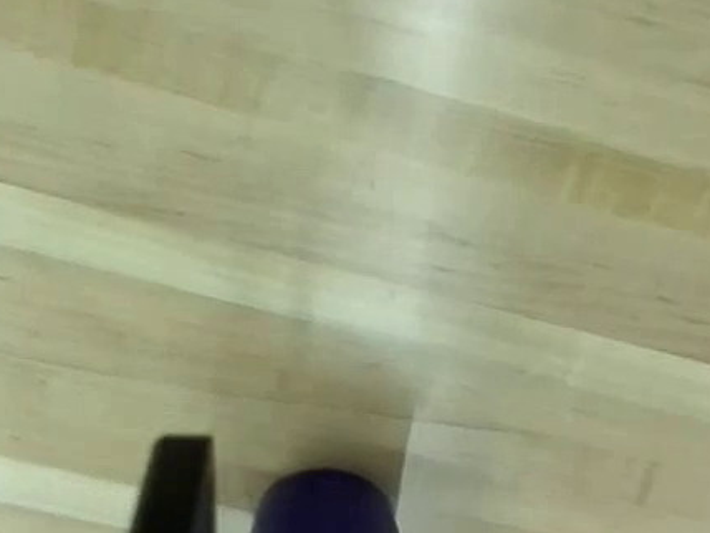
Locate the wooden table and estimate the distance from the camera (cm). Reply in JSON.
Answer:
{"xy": [9, 166], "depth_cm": 43.5}

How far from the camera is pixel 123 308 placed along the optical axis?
1.533 ft

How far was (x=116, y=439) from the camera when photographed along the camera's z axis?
50.0 centimetres

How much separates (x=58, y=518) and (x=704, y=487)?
11.02 inches

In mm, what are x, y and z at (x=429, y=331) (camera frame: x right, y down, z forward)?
(29, 26, 475)

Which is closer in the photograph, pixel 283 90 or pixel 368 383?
pixel 283 90

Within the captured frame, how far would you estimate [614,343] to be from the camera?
47.9cm

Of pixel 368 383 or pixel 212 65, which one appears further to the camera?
pixel 368 383

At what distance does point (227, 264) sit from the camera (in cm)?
45.7

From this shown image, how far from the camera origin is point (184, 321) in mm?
470

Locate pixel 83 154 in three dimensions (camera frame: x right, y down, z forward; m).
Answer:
(-0.097, -0.039, 0.433)

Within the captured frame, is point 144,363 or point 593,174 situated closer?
point 593,174

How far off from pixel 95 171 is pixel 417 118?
0.382ft

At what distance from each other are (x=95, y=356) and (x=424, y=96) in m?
0.167

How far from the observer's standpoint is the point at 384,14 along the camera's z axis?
408mm

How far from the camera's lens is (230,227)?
1.472 feet

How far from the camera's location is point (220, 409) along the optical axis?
493mm

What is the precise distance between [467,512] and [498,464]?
0.029m
